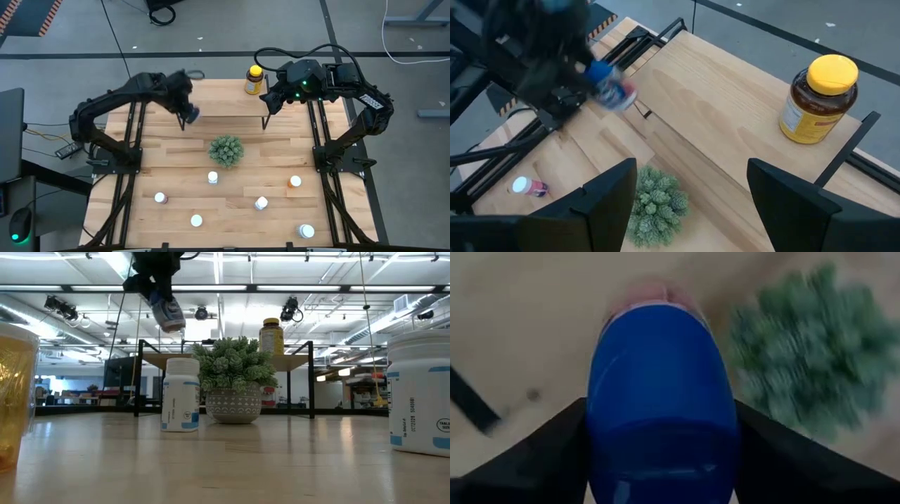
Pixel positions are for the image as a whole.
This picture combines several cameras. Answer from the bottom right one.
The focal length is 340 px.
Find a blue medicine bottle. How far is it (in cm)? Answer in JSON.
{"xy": [657, 429], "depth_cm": 8.2}
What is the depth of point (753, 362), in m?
0.28
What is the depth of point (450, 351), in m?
0.19
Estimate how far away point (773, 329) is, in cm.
26.4
